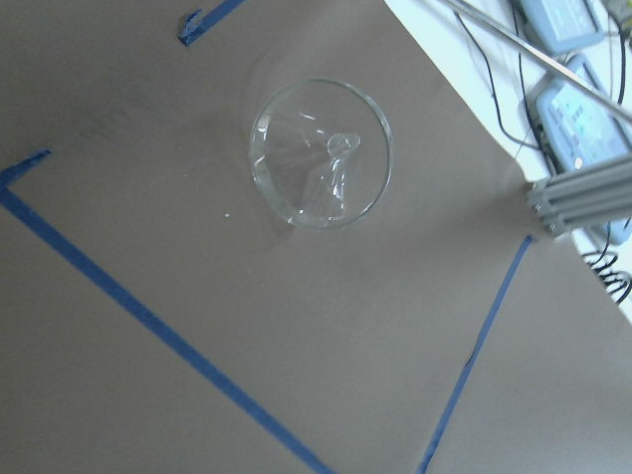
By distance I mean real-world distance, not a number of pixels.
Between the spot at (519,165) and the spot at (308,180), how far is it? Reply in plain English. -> The distance of the spot at (308,180) from the spot at (519,165) is about 11.7 inches.
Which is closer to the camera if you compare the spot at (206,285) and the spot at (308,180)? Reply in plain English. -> Comparing the spot at (206,285) and the spot at (308,180), the smaller distance from the camera belongs to the spot at (206,285).
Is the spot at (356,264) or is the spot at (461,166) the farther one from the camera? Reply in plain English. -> Between the spot at (356,264) and the spot at (461,166), the greater distance from the camera belongs to the spot at (461,166).
